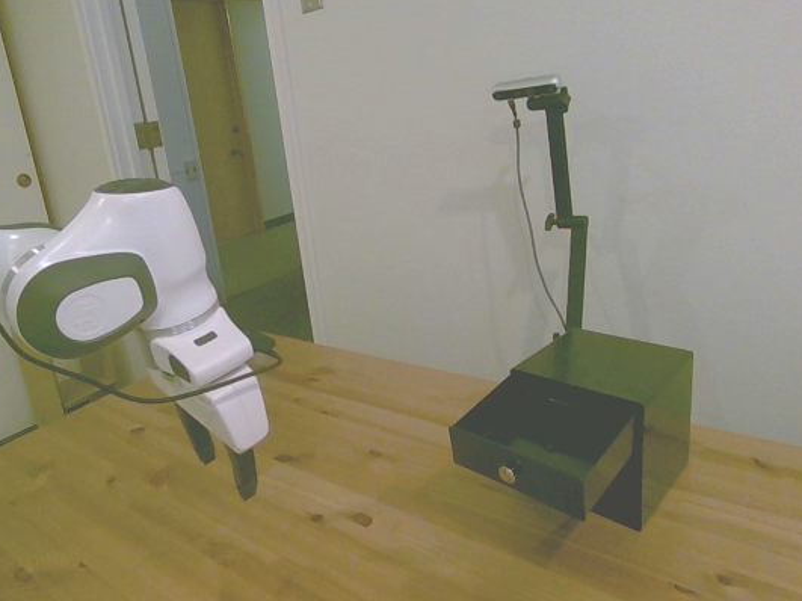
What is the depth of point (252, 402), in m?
0.561
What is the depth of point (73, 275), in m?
0.477
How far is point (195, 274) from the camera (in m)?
0.559
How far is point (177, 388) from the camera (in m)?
0.637
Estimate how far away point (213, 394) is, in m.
0.542
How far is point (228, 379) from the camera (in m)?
0.553
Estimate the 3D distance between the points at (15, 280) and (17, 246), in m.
0.060
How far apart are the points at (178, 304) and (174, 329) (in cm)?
2.5
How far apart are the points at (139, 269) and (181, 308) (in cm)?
6.7
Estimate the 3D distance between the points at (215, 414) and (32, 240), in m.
0.233
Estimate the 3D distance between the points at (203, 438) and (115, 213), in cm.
31.3
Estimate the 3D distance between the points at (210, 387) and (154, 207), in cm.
16.9
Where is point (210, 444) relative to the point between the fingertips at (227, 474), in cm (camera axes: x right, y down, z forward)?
-2.4, -2.7, 2.5
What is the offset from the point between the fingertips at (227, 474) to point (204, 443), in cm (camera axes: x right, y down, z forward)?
-3.0, -3.1, 1.9
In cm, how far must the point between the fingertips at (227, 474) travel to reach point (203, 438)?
5.1
